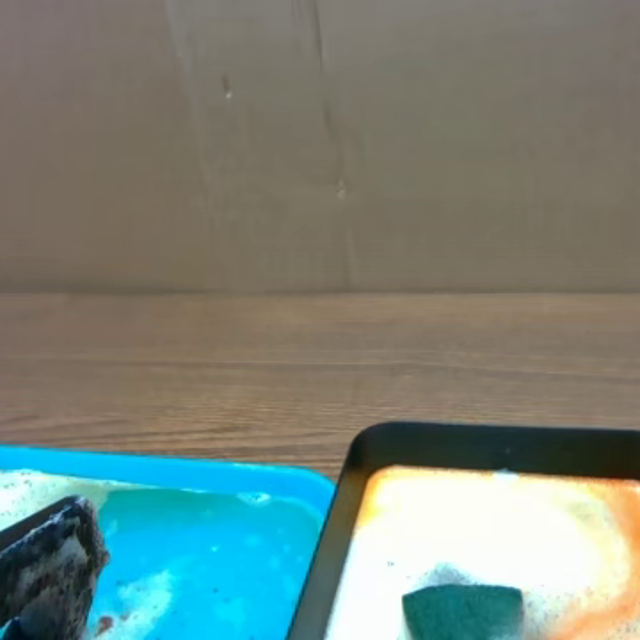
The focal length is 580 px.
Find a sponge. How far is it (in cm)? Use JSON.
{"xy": [461, 610], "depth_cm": 24.8}
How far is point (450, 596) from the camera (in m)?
0.254
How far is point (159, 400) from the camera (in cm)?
48.6
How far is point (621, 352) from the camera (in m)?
0.489
